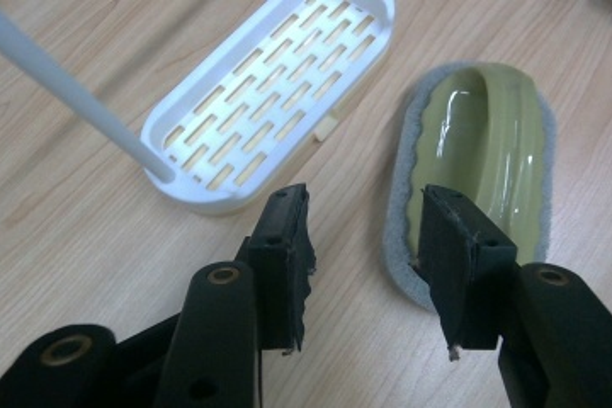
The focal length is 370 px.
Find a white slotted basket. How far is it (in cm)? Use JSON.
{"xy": [240, 114], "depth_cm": 20.3}
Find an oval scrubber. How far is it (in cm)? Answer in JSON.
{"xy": [478, 131], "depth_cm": 16.6}
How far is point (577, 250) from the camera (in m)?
0.195
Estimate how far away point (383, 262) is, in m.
0.193
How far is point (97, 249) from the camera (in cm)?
19.5
